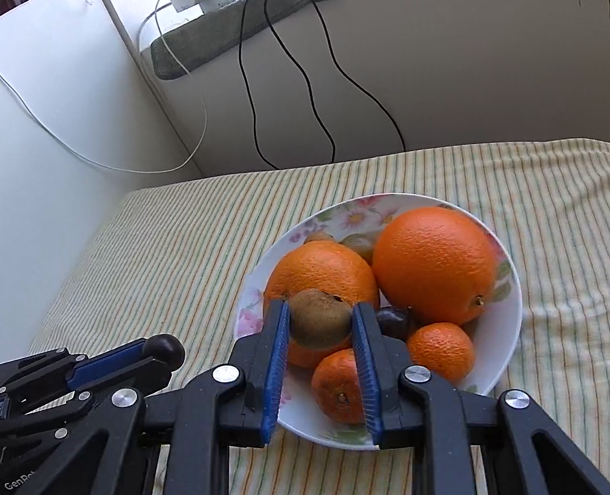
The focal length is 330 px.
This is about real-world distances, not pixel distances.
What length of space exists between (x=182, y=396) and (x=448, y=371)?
11.7 cm

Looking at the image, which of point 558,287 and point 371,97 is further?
point 371,97

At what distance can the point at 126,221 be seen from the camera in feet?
1.468

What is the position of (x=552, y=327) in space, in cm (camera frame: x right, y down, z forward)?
(15.2, 5.3, 16.1)

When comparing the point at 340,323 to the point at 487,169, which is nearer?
the point at 340,323

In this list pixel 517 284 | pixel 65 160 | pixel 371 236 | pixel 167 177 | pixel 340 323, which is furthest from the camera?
pixel 167 177

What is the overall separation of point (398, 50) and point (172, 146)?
461 millimetres

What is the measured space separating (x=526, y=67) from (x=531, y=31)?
0.181 feet

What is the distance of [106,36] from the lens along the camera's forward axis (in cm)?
42.9

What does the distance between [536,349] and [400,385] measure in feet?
0.472

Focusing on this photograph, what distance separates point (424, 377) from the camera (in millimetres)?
78

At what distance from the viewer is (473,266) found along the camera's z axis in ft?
0.487

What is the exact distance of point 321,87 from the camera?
0.442 metres

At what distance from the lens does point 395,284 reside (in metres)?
0.171

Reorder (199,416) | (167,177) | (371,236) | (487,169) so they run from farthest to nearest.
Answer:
1. (167,177)
2. (487,169)
3. (371,236)
4. (199,416)

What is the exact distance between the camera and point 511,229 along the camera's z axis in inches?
8.73

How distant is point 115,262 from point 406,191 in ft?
1.178

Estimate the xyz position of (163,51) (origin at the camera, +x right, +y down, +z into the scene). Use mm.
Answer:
(-248, -332, 465)

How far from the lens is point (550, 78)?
12.79 inches

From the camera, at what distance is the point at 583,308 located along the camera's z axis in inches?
6.19

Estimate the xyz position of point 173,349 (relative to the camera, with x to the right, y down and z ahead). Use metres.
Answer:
(-0.070, 0.055, 0.163)

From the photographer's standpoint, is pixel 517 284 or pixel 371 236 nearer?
pixel 517 284

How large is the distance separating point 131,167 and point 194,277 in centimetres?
34.3
